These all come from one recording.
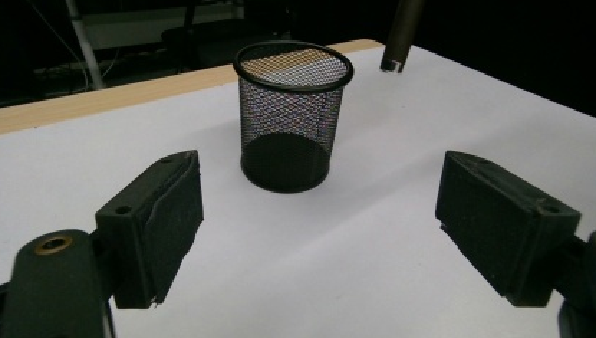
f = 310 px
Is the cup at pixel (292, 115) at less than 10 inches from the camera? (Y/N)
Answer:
Y
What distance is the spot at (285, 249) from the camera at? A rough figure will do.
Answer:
9 inches
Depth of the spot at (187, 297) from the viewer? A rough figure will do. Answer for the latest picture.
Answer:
8 inches
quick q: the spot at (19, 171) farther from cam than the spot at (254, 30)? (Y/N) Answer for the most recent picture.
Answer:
N
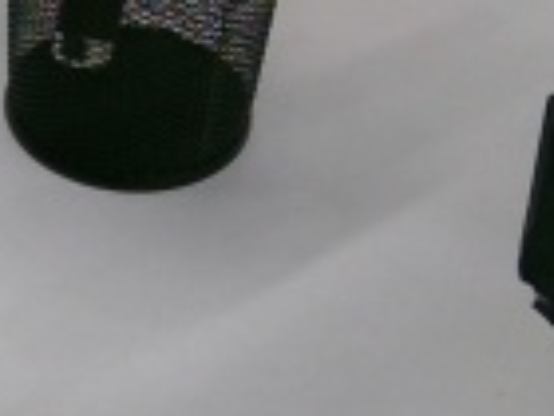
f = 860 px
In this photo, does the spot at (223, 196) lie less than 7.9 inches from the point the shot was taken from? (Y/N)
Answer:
N
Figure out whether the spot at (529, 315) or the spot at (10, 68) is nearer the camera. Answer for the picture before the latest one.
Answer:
The spot at (529, 315)
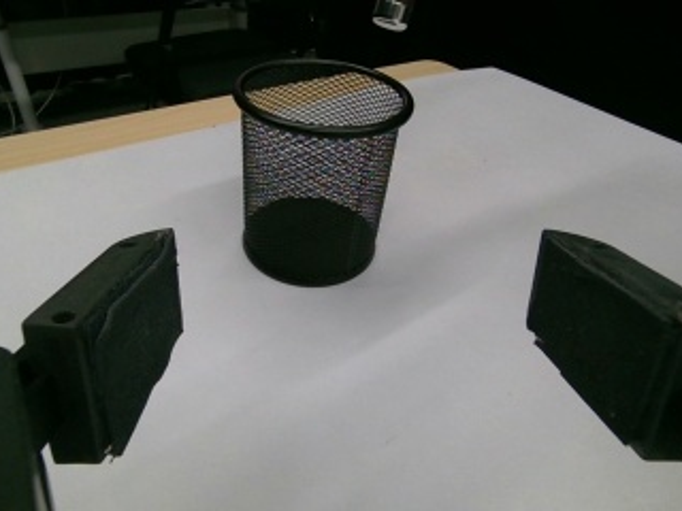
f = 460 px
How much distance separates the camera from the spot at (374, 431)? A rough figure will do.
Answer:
8 inches
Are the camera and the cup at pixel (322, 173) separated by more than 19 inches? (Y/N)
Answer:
N
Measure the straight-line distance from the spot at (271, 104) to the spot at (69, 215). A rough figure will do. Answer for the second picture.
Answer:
4 inches
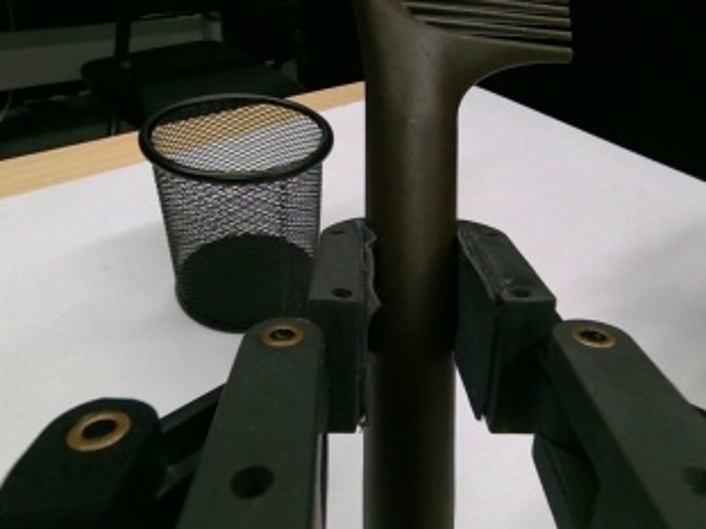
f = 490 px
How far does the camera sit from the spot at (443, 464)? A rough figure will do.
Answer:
4 inches
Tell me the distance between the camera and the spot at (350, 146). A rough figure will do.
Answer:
18 inches
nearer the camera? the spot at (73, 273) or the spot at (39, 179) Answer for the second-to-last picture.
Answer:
The spot at (73, 273)
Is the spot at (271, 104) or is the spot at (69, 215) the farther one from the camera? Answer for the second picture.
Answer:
The spot at (271, 104)
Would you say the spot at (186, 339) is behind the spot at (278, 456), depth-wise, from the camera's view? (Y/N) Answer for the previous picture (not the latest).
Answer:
Y
